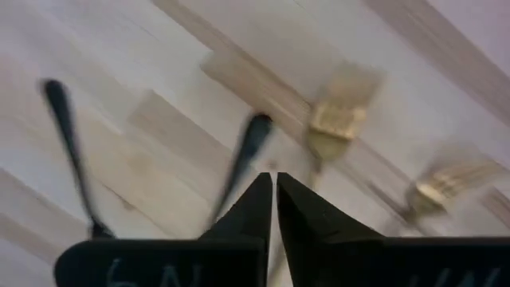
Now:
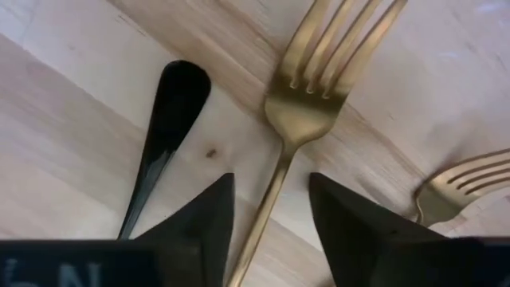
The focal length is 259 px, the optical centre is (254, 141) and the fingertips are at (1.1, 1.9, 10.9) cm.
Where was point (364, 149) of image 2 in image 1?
[370, 164]
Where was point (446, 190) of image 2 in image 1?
[428, 193]
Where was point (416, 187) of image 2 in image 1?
[407, 190]
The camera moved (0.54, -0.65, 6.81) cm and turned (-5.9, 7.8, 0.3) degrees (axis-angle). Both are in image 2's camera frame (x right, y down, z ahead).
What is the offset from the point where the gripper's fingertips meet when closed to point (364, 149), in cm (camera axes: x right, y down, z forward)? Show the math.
Same point in image 1: (370, 164)
Lens distortion: small
With the camera's turn undone = (370, 164) rotated by (5.9, -7.8, -0.3) degrees = (330, 136)
Disparity in x = 330 - 364 = -34 px
Pixels from centre = 330 - 254 = 76 px
Depth = (focal length · move right - pixels from centre · move ahead) / disparity = (259 · 0.54 - 76 · 6.81) / (-34) = (139.86 - 517.56) / (-34) = -377.7 / (-34) = 11.1 cm
Right of the camera = (x - centre x) · depth / focal length = (364 - 254) · 11.1 / 259 = 4.7 cm
Down from the camera = (y - centre y) · depth / focal length = (149 - 141) · 11.1 / 259 = 0.3 cm
From the fingertips = (right, down, depth) - fingertips = (4.7, 0.3, 11.1) - (1.1, 1.9, 10.9) = (3.6, -1.6, 0.2) cm
Between the fingers? maybe
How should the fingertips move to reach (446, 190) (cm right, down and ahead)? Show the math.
Same point in image 1: (428, 193)
Lens distortion: small
With the camera's turn undone = (428, 193) rotated by (5.9, -7.8, -0.3) degrees = (379, 162)
Disparity in x = 379 - 446 = -67 px
Pixels from centre = 379 - 254 = 125 px
Depth = (focal length · move right - pixels from centre · move ahead) / disparity = (259 · 0.54 - 125 · 6.81) / (-67) = (139.86 - 851.25) / (-67) = -711.39 / (-67) = 10.6 cm
Right of the camera = (x - centre x) · depth / focal length = (446 - 254) · 10.6 / 259 = 7.9 cm
Down from the camera = (y - centre y) · depth / focal length = (190 - 141) · 10.6 / 259 = 2.0 cm
From the fingertips = (right, down, depth) - fingertips = (7.9, 2.0, 10.6) - (1.1, 1.9, 10.9) = (6.8, 0.1, -0.3) cm
Between the fingers? no
